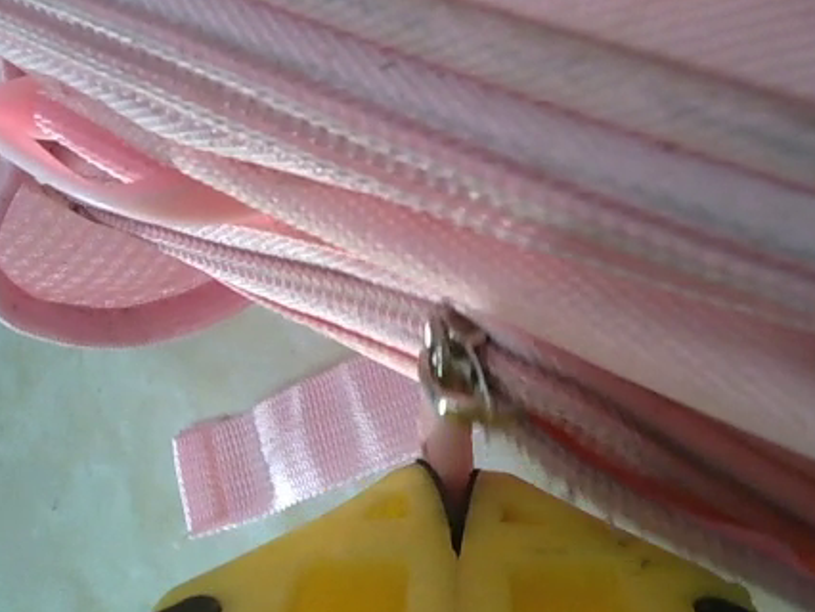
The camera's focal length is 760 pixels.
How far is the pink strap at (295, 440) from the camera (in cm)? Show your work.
Real span ≈ 2.6 cm
Opposite edges: (278, 394), (316, 494)
Apparent span = √((316 - 278)² + (494 - 394)²) = 107 px
Depth = focal length × real span / apparent span = 760 × 2.6 / 107 = 18.5 cm
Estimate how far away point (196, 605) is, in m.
0.062
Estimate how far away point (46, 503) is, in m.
0.217
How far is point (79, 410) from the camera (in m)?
0.218
